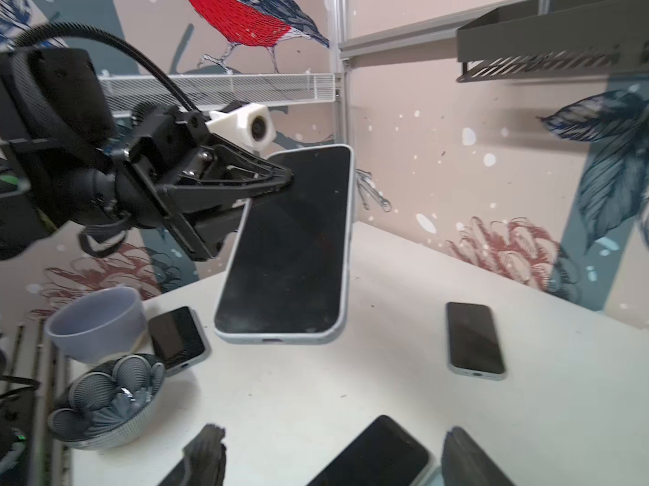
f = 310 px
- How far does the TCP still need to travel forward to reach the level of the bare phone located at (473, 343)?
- approx. 28.9 cm
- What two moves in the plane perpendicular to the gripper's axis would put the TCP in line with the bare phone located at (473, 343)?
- right by 20.7 cm, down by 20.7 cm
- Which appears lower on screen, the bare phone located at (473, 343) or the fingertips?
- the fingertips
